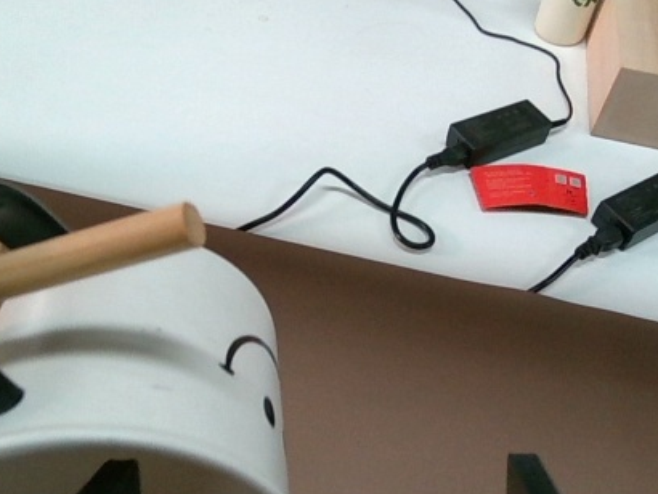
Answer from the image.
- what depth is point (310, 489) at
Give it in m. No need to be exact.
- 0.42 m
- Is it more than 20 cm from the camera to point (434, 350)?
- yep
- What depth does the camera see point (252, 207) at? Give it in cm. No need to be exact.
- 58 cm
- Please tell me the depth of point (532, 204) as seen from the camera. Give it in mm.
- 586 mm
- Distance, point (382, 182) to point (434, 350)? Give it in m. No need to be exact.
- 0.19 m
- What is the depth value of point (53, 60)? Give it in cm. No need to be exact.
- 70 cm
